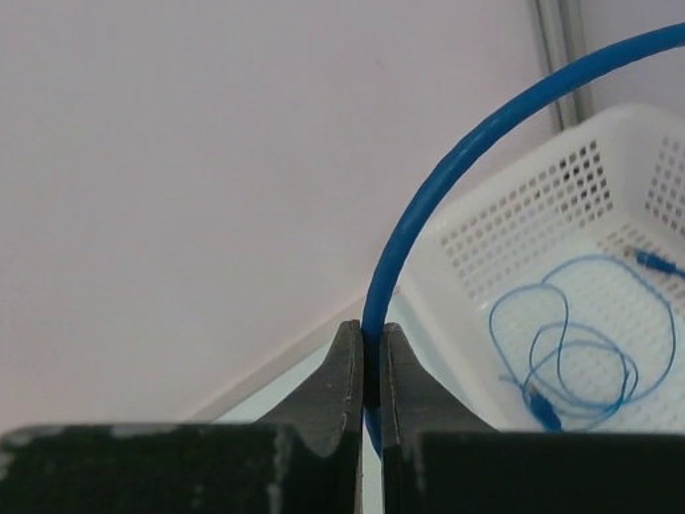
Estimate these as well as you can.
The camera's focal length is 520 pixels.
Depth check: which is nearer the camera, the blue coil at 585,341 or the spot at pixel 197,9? The spot at pixel 197,9, I think.
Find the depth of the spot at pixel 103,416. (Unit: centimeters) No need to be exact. 55 cm, roughly.
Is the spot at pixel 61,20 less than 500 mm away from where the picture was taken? Yes.
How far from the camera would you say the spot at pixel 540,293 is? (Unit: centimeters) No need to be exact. It's roughly 47 cm from the lens.
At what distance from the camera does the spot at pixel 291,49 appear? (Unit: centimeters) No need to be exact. 40 cm.
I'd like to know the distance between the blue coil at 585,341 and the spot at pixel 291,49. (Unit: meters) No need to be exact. Roughly 0.34 m in a straight line.
